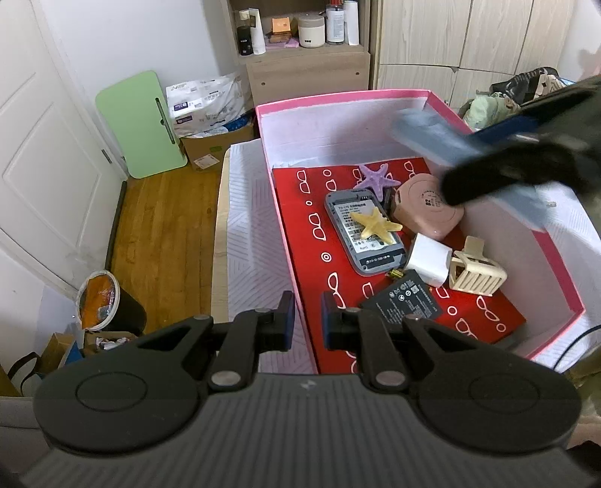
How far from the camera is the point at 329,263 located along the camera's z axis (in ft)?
0.835

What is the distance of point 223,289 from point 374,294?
15.0cm

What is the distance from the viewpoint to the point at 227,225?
0.321m

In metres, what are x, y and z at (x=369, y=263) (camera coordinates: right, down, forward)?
(0.059, 0.029, 0.252)

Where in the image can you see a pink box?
(286, 233)

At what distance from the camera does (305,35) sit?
0.828 m

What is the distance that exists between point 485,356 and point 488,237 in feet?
0.758

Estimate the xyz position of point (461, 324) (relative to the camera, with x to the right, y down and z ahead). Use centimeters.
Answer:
(14.5, 8.6, 22.1)

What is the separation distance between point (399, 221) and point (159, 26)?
1.280m

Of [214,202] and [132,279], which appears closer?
[132,279]

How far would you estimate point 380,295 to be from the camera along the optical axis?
23.2 centimetres

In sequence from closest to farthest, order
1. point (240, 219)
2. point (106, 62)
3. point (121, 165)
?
point (240, 219) → point (106, 62) → point (121, 165)

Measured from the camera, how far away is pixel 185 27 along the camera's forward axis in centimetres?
89.9

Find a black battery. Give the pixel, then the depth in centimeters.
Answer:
(404, 300), 22.9 centimeters

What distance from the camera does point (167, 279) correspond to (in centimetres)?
106.9

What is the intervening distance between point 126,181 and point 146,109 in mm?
488

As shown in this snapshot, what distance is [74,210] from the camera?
912mm

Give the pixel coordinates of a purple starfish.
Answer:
[374, 178]

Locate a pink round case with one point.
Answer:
(428,210)

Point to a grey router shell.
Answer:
(374, 262)

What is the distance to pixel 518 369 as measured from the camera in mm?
52

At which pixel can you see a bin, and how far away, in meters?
[100,300], 0.749 meters

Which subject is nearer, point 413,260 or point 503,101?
point 413,260
